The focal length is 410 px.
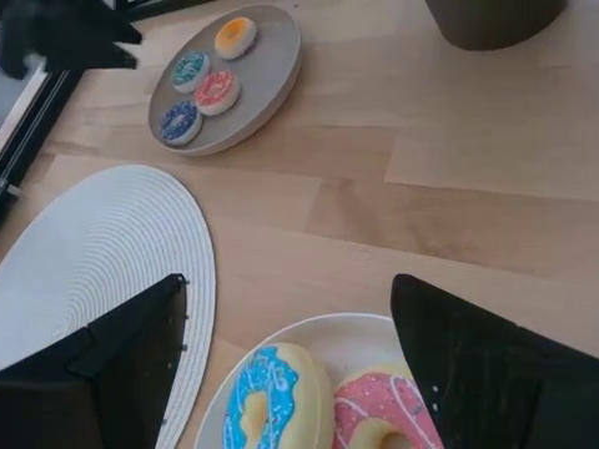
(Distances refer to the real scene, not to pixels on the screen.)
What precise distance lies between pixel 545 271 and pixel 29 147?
644 mm

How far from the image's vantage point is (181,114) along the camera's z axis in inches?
16.24

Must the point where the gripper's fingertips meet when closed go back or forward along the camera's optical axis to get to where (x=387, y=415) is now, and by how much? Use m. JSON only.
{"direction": "forward", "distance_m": 0.090}

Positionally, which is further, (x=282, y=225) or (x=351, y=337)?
(x=282, y=225)

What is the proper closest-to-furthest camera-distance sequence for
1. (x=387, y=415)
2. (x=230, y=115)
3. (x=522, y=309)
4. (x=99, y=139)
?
(x=387, y=415) → (x=522, y=309) → (x=230, y=115) → (x=99, y=139)

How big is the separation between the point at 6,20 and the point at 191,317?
0.845 feet

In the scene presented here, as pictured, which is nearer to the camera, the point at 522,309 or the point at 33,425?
the point at 33,425

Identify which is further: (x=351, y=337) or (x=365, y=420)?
(x=351, y=337)

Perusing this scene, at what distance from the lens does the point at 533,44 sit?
0.947ft

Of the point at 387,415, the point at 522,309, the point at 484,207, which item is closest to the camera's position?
the point at 387,415

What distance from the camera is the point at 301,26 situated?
0.413 metres

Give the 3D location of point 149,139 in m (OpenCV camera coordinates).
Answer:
(-0.174, -0.099, 0.451)

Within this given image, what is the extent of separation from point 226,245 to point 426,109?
0.610 feet

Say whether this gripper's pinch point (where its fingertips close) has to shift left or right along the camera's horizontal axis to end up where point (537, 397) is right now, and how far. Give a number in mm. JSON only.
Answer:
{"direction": "right", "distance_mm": 36}

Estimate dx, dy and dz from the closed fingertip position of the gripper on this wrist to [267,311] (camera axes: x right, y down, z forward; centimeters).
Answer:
(-2.4, 4.4, 17.9)

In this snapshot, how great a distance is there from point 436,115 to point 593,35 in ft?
0.331

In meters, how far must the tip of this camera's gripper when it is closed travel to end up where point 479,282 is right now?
0.164

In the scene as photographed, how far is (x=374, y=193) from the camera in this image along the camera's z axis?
0.293 metres

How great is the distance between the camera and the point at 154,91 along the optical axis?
0.446 metres

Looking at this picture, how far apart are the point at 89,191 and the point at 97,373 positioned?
46.5 centimetres

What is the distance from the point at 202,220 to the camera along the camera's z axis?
0.355 meters

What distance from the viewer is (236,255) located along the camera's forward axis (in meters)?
0.323

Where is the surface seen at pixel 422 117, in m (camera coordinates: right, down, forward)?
(0.088, -0.078, 0.303)

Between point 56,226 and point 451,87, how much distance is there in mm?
441

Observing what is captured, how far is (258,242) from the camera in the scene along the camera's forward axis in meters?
0.319

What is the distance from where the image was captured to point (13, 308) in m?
0.428

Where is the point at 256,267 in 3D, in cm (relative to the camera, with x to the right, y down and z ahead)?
(-3.4, 3.3, 31.0)
